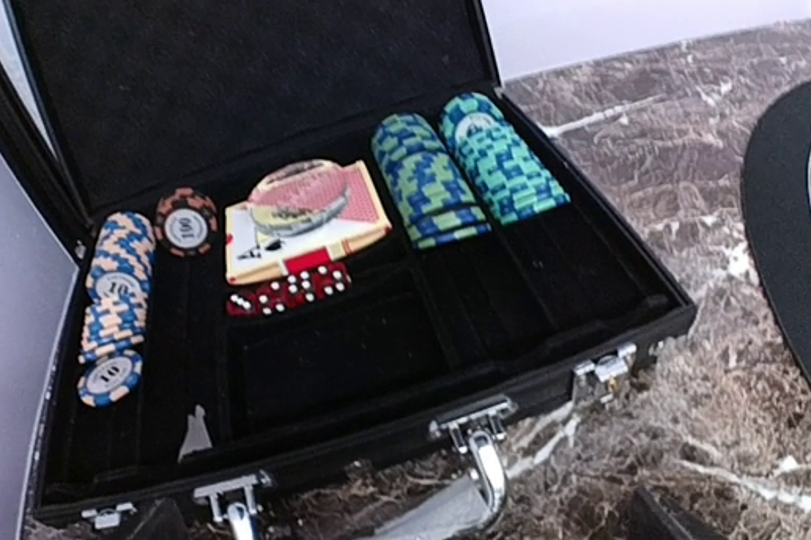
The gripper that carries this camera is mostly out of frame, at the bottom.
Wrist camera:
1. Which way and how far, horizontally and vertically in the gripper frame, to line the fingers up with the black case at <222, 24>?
The alignment correction needed for the black case at <222, 24> in the gripper frame is 110 mm left and 90 mm up.
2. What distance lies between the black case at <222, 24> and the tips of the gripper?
The fingertips are 309 mm from the black case at <222, 24>.
